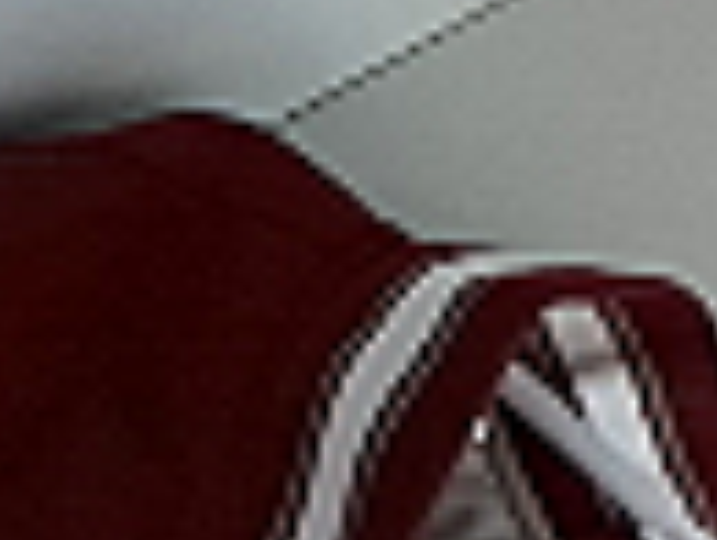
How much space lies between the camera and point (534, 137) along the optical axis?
288 mm

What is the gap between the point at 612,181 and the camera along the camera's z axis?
278 mm

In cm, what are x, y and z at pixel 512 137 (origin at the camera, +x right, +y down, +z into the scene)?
(4.6, -3.9, 29.1)

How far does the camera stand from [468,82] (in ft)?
0.980

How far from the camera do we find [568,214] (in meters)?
0.282

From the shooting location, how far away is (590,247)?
0.277 m

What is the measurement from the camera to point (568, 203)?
282 mm

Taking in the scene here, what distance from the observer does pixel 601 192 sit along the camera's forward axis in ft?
0.915

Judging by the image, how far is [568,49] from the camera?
0.290 m

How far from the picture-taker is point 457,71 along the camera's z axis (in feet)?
0.986
